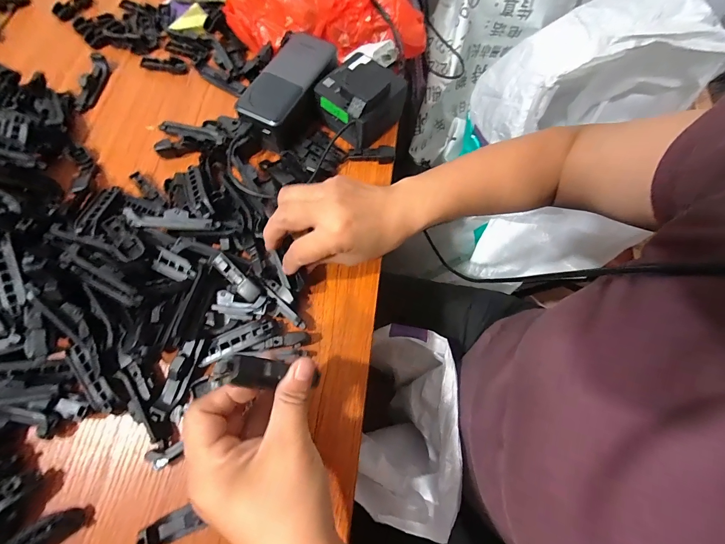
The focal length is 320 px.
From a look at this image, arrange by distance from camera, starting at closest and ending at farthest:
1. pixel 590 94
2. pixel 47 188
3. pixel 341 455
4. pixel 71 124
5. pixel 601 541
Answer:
pixel 601 541 < pixel 341 455 < pixel 47 188 < pixel 71 124 < pixel 590 94

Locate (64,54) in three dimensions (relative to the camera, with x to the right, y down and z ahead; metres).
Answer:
(-0.362, -0.264, 0.392)

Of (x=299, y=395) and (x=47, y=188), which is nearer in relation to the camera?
(x=299, y=395)

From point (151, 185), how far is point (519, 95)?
432mm

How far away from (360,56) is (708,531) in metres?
0.434

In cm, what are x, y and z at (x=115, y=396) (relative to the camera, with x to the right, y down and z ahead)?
(-19.2, 9.7, 25.2)

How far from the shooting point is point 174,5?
1.401 ft

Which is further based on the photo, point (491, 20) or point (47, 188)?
point (491, 20)

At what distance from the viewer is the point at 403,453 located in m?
0.439

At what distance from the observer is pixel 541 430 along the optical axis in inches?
8.40

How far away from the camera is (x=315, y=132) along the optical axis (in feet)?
1.194

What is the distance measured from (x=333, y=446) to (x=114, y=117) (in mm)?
418

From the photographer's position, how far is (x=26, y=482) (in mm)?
229

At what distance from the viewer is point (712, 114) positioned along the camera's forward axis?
7.80 inches

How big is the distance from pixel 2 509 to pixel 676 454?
1.338 feet

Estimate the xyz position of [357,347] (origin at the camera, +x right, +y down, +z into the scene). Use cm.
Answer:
(-0.4, 6.7, 28.8)

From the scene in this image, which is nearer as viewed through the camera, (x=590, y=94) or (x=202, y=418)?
(x=202, y=418)

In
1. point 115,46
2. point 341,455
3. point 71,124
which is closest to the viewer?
point 341,455

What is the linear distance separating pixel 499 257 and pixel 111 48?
0.662m

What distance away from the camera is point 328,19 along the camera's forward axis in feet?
1.217

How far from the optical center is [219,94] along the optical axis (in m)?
0.383

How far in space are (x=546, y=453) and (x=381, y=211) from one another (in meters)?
0.199

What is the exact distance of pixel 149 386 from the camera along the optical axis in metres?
0.258
